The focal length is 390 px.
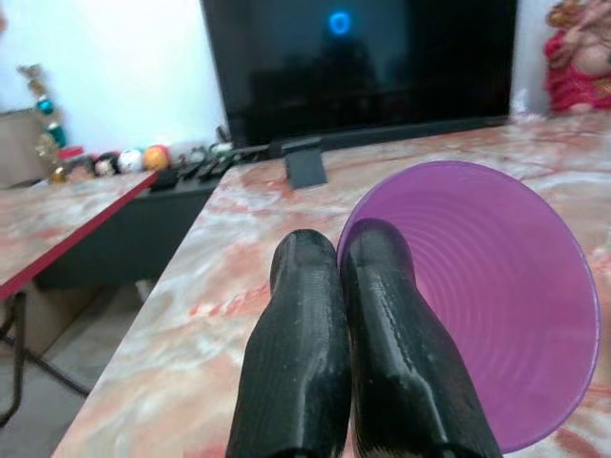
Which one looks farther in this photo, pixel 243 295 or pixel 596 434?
pixel 243 295

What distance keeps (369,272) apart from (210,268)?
0.41 m

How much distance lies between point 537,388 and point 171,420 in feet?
0.81

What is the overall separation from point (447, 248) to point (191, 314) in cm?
30.9

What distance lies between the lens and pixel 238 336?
345 mm

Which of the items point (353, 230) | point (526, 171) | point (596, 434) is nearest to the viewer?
point (353, 230)

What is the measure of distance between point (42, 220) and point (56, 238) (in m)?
0.15

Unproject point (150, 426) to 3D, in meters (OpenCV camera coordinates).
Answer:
(-0.110, 0.135, 0.270)

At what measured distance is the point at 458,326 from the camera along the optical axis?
0.14 m

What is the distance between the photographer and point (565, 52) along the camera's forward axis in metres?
1.27

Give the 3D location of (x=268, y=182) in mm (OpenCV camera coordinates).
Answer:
(-77, -93, 755)

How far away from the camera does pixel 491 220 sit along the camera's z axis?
124 mm

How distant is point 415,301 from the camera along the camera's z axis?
7.1cm

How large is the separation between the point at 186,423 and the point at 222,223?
360mm

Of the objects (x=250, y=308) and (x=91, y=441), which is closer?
(x=91, y=441)

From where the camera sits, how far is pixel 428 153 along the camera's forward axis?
0.78 meters

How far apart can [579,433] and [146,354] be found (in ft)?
1.05

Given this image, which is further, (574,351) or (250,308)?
(250,308)

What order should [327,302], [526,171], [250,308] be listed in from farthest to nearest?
[526,171], [250,308], [327,302]

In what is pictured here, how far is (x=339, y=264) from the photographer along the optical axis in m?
0.10

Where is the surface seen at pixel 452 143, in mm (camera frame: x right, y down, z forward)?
(302, -185, 819)

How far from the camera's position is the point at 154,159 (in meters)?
1.62

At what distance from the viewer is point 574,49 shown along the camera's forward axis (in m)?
1.27
